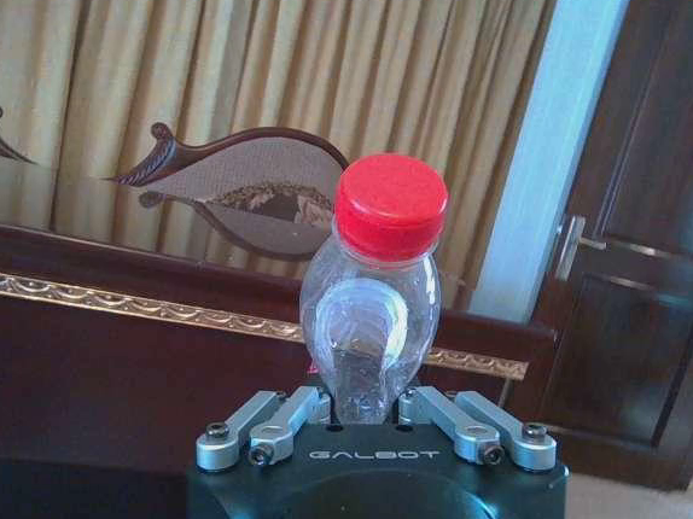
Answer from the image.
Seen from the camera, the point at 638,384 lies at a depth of 1.89 m.
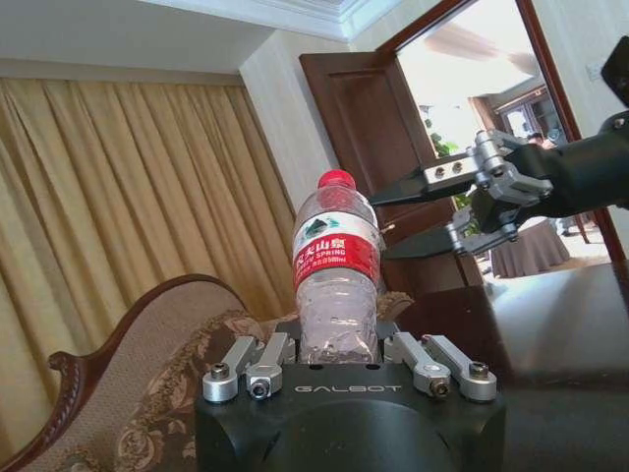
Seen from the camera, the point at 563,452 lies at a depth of 0.31 m.
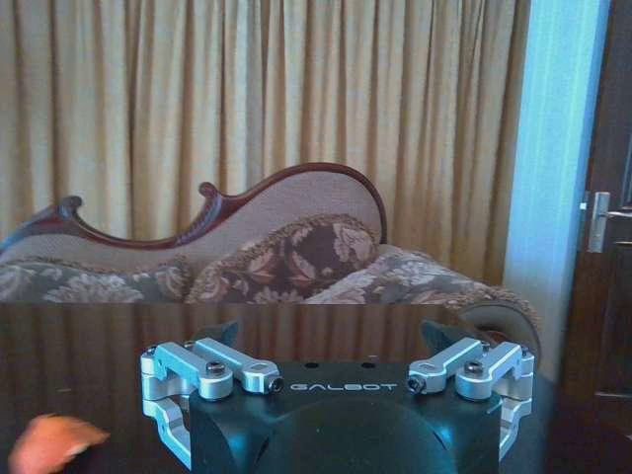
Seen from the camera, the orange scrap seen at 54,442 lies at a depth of 0.24 m.
